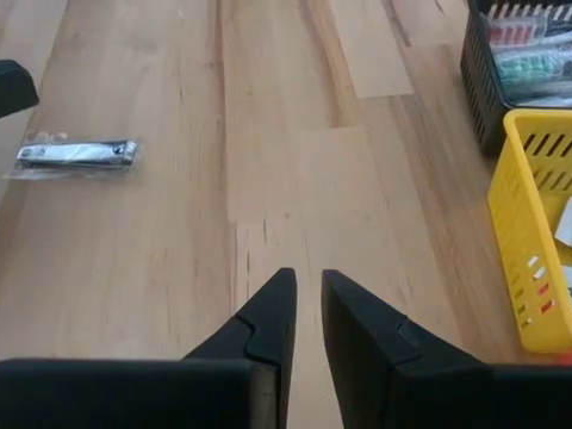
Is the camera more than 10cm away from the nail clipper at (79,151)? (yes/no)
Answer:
yes
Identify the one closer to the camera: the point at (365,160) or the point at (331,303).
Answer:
point at (331,303)
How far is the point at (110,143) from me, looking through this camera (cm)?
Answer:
23.8
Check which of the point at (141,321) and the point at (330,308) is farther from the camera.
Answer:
point at (141,321)
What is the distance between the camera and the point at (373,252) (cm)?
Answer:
21.0
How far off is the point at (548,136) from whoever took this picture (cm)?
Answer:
19.5
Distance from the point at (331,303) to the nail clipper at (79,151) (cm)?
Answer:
21.1
